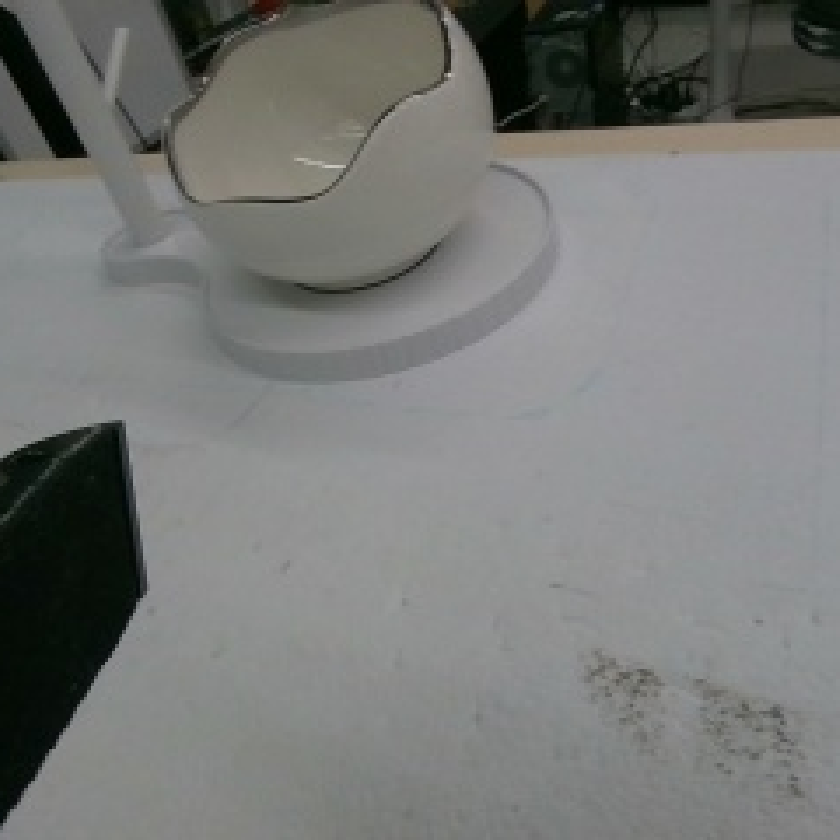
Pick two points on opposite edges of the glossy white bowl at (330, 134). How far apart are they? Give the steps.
Real span ≈ 13.5 cm
Edges: (166, 145), (491, 145)
Span in pixels = 491 − 166 = 325 px
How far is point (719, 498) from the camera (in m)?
0.224
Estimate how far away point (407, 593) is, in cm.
22.4
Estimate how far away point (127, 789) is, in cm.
19.8
